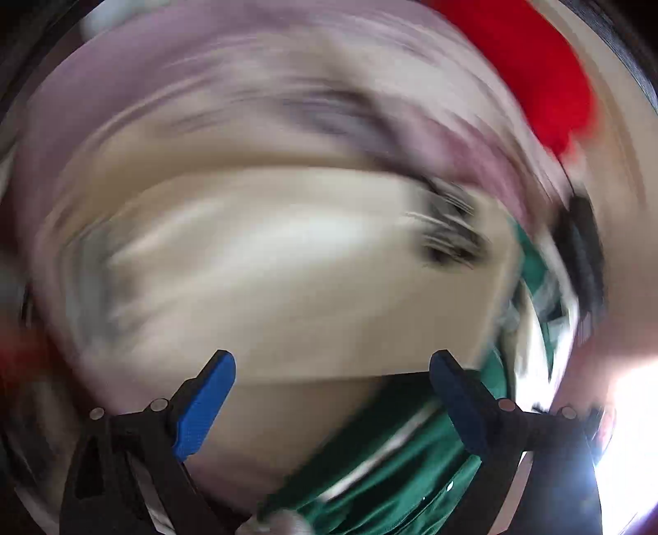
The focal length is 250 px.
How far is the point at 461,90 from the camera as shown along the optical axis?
333 mm

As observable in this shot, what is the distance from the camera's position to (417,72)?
0.282 m

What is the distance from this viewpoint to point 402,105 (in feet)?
0.828

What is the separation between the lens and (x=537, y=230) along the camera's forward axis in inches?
14.92

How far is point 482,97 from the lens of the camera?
1.217 feet
